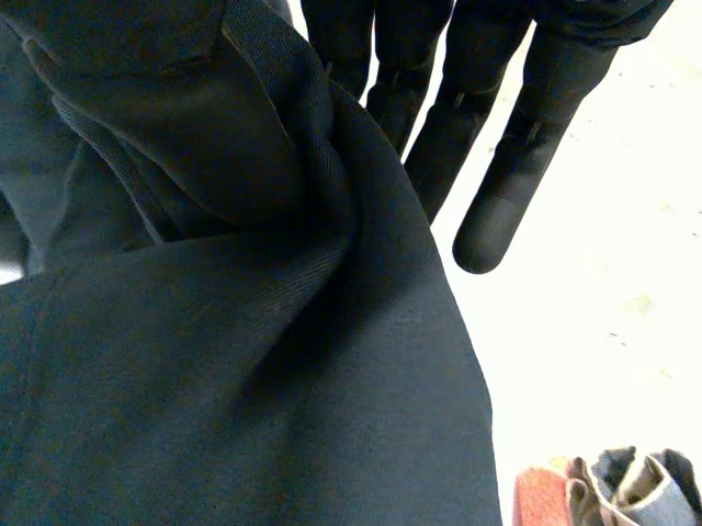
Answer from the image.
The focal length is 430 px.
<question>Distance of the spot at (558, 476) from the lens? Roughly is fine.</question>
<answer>37 cm</answer>
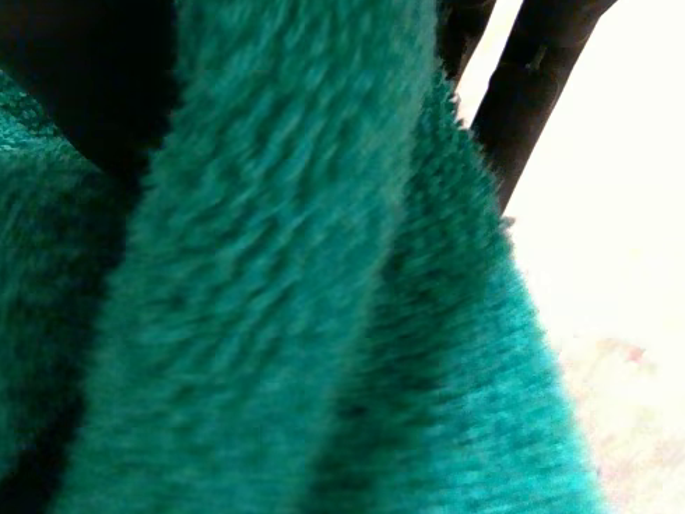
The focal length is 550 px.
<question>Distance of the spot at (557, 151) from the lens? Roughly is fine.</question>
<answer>64 cm</answer>
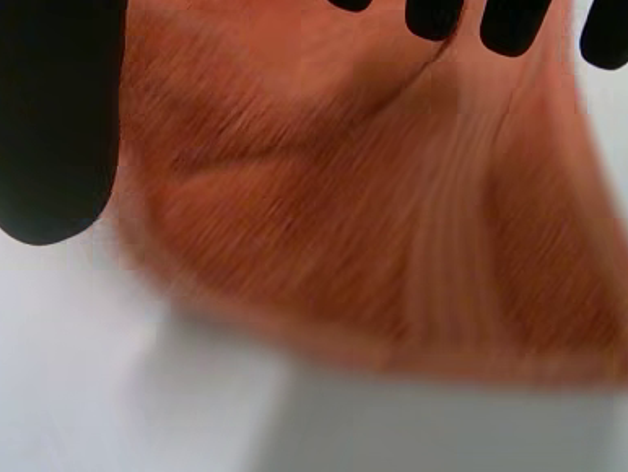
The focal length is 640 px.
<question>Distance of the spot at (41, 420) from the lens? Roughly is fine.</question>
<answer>16 cm</answer>
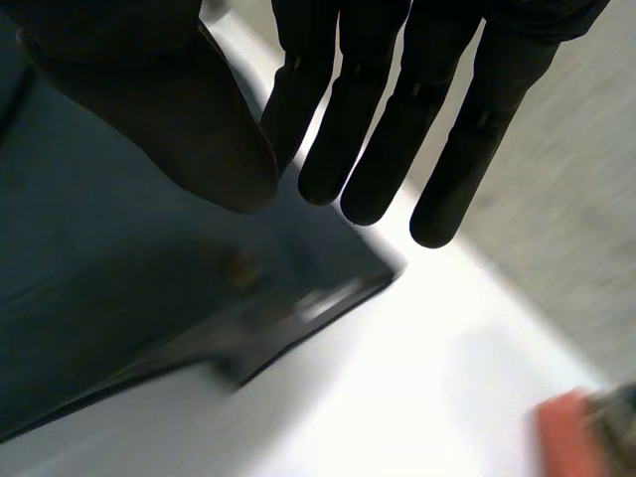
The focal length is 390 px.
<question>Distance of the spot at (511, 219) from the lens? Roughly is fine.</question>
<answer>62 cm</answer>
